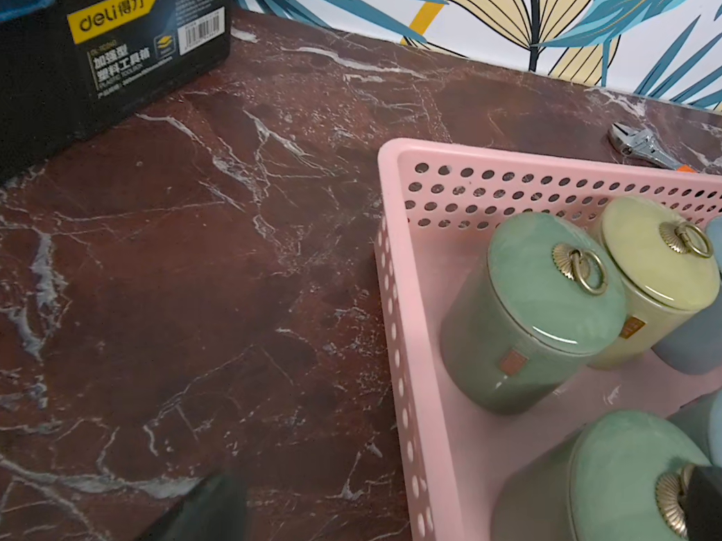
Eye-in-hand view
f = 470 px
**Question:** Depth to the point at (648, 228), please. (in millimeters) Just the number.
**Answer:** 247

**Question:** Depth to the point at (560, 280), please. (in millimeters) Just the number.
**Answer:** 214

**Question:** Depth to the point at (624, 115), please. (in millimeters) Just the number.
**Answer:** 485

**Question:** Depth to the point at (263, 19), please. (in millimeters) Just the number.
**Answer:** 429

**Question:** Depth to the point at (259, 9), please. (in millimeters) Just the number.
**Answer:** 459

**Question:** Depth to the point at (302, 473), please. (in millimeters) Just the number.
**Answer:** 247

**Question:** Is the point at (265, 280) nearer than 500mm to the camera or not? Yes or no?
**Answer:** yes

**Question:** Taking depth into account, what's the distance between the point at (263, 19) and the point at (648, 228), in millimeters? Just the number.
**Answer:** 365

